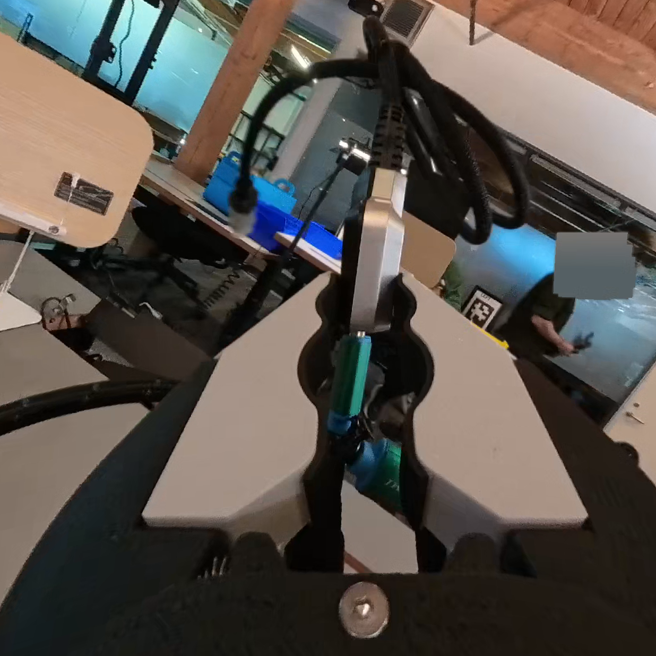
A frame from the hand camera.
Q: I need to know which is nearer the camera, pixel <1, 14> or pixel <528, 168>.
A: pixel <528, 168>
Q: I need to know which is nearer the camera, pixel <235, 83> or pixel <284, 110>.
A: pixel <235, 83>
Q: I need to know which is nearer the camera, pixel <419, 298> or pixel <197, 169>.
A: pixel <419, 298>
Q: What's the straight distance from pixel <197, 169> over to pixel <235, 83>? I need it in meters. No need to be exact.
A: 0.6
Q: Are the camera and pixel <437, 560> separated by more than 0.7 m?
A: No
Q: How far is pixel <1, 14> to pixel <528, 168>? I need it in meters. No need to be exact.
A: 5.4
